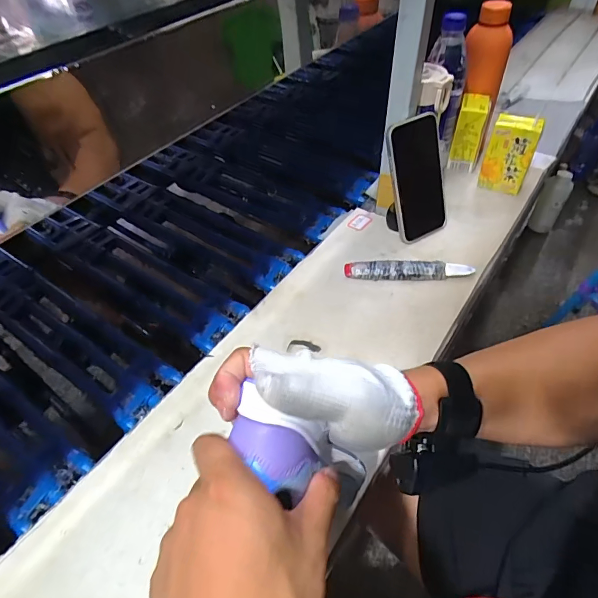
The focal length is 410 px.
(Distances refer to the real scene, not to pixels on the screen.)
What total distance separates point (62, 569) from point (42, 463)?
161 millimetres

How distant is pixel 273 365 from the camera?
282 mm

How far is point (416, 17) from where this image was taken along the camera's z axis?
0.472m

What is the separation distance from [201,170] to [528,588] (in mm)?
848

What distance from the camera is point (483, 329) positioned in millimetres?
1329

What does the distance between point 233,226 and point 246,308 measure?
0.218 meters

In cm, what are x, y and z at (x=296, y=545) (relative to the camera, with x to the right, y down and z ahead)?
(-0.1, 13.3, 22.1)

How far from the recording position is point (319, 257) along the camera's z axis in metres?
0.584

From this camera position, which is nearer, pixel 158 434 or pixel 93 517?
pixel 93 517

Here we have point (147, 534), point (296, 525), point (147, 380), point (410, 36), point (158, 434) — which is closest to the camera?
point (296, 525)

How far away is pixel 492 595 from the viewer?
0.436m

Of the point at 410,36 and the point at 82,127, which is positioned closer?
the point at 410,36

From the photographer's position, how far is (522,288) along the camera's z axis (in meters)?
1.450

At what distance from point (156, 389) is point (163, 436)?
12.7 cm

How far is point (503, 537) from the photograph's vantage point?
0.459m

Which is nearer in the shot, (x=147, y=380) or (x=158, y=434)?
(x=158, y=434)

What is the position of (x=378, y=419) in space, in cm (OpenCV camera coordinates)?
(5.1, 7.7, 26.1)

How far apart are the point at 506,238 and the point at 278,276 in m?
0.349

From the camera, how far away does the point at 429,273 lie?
53.9 cm

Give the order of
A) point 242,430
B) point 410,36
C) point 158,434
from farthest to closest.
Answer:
point 410,36
point 158,434
point 242,430

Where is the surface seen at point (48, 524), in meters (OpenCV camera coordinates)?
(-0.225, 0.203, 0.369)

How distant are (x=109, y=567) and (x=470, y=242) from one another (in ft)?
1.862

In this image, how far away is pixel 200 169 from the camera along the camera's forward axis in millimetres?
877
